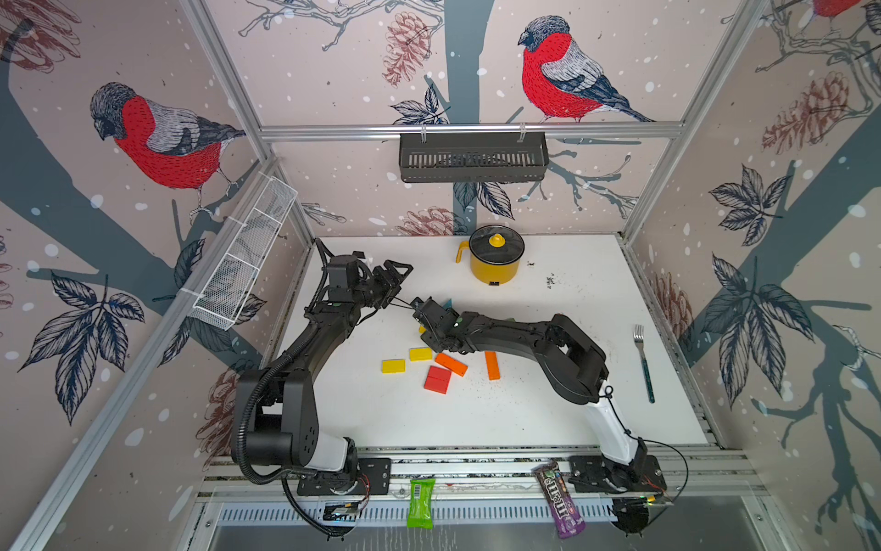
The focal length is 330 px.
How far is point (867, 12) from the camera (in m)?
0.507
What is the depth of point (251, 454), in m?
0.433
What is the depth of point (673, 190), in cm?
101.2
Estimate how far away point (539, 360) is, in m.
0.538
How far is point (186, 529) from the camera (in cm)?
69.7
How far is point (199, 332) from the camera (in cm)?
75.5
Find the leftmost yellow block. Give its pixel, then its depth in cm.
(393, 366), 92.0 cm
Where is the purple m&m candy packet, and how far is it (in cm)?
(569, 522), 68.2 cm
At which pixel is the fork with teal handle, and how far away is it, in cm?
(638, 329), 96.2 cm
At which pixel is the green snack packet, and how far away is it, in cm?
(421, 491), 71.6 cm
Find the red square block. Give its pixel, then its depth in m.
(437, 379), 0.907 m
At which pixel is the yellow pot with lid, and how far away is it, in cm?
(495, 253), 104.4 cm
